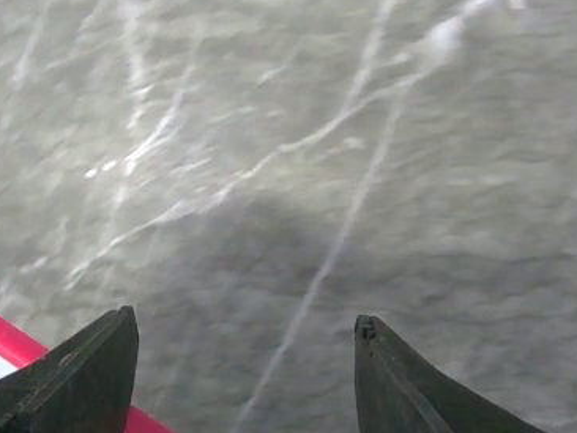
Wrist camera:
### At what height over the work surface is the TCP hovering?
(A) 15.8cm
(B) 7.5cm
A

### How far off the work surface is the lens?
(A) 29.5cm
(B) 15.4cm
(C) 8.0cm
A

